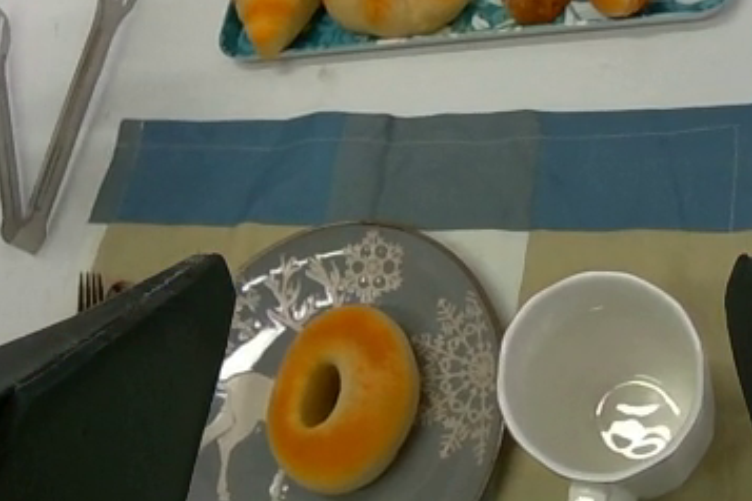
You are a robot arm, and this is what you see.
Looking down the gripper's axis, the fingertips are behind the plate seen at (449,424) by 10 cm.
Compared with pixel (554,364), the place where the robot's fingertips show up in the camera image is higher.
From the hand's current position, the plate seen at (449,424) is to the left.
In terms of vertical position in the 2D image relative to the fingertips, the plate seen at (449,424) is further down.
